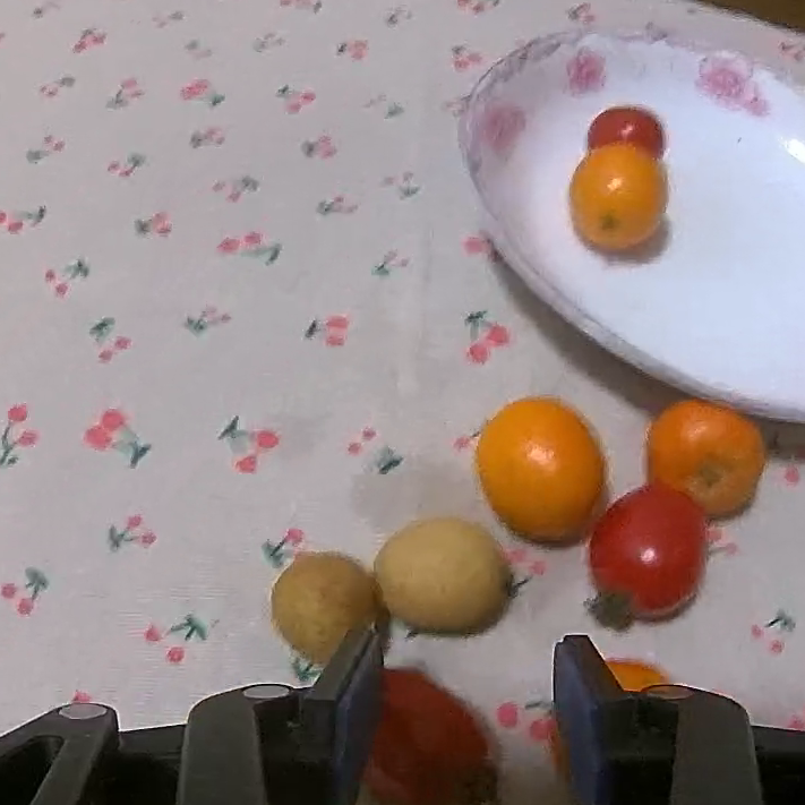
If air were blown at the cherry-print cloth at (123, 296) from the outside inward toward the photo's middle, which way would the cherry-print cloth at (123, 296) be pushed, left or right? Right.
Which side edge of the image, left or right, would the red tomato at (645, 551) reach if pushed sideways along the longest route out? Left.
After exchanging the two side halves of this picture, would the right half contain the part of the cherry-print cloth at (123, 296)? Yes.
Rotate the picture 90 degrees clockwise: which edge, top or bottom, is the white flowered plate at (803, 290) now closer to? Bottom.
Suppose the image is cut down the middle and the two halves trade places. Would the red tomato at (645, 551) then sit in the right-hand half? No.
